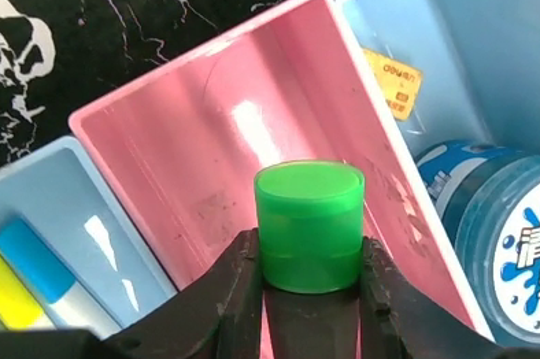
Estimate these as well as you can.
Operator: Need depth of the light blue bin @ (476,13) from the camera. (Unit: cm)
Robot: ~20.7 cm
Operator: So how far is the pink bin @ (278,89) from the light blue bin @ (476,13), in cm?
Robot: ~8.2 cm
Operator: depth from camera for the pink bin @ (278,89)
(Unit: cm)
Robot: ~20.9 cm
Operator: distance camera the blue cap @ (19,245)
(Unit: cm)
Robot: ~18.5 cm
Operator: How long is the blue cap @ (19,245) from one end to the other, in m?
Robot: ~0.031 m
